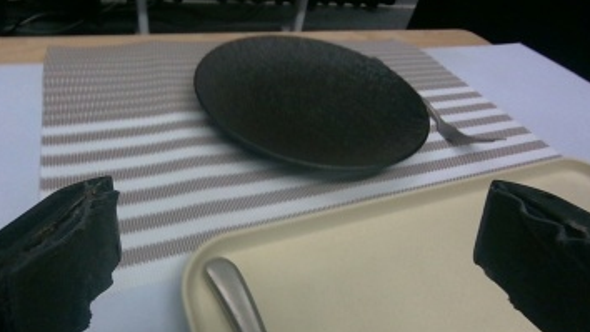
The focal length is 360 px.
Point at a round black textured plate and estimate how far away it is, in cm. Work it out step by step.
Location: (309, 99)
Edges: (195, 73), (426, 131)
Apparent size = sqrt((426 - 195)^2 + (131 - 73)^2) = 238 px
Physical size ≈ 20.2 cm
Distance = focal length * physical size / apparent size = 360 * 20.2 / 238 = 30.6 cm
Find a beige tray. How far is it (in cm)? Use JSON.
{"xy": [382, 307], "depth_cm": 20.3}
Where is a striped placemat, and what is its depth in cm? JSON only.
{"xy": [127, 129], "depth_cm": 28.2}
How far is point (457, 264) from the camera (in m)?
0.233
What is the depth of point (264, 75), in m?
0.351
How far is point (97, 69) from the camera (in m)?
0.337
